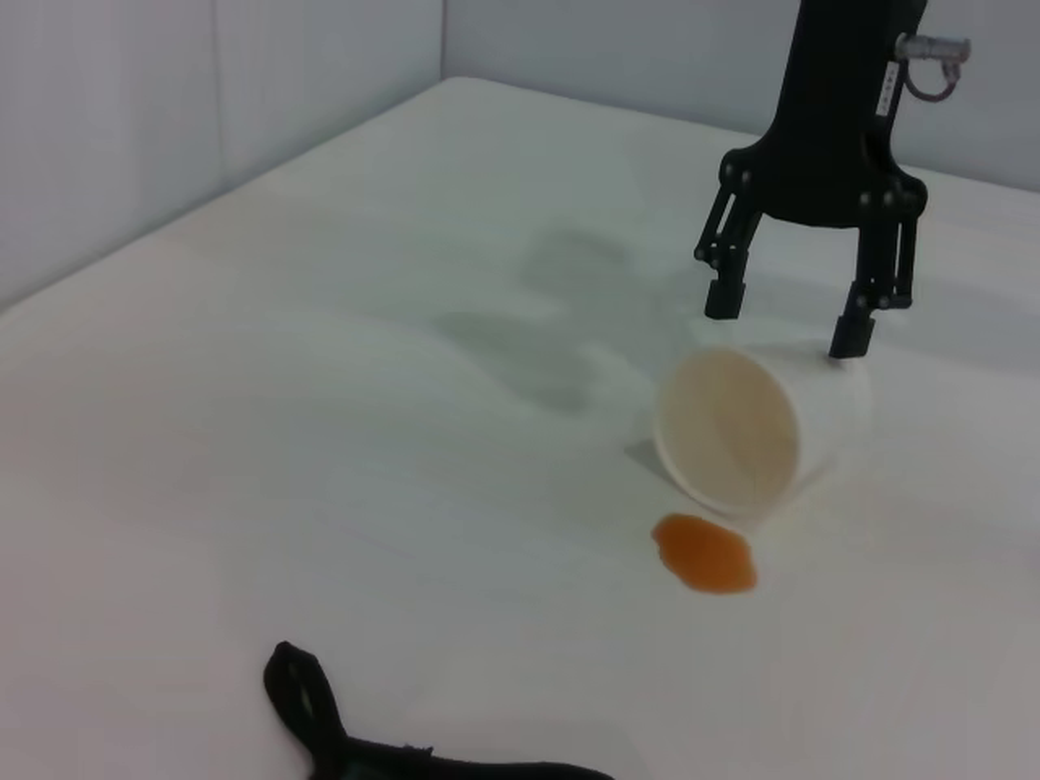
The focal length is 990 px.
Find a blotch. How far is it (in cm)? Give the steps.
Pixel: (704, 553)
Edge pixels: (652, 535), (756, 578)
Size in the image = √((756 − 652)² + (578 − 535)²) = 113 px
Physical size ≈ 4.3 cm
Depth = focal length × physical size / size in the image = 990 × 4.3 / 113 = 37.7 cm
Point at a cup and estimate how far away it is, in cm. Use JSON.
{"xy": [740, 429], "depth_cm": 42.3}
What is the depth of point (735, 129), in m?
0.887
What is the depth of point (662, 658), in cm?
34.5
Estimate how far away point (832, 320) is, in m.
0.590
